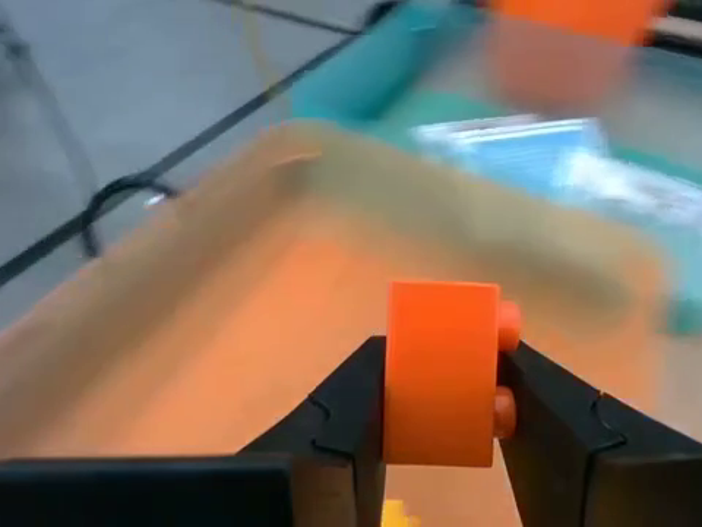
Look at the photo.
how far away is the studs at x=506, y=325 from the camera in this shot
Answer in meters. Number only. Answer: 0.084
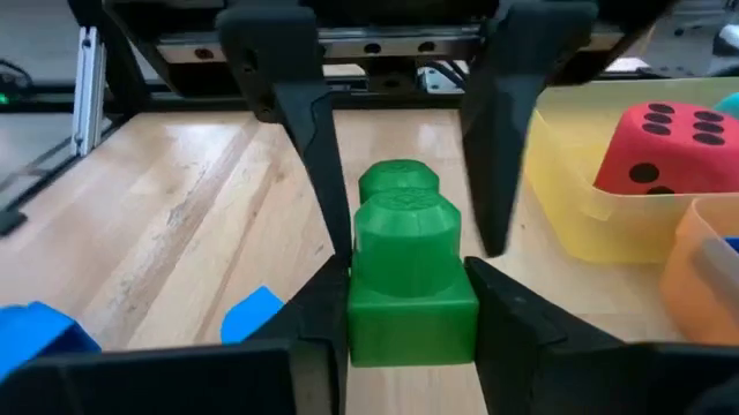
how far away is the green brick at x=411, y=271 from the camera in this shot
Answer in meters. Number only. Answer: 0.087
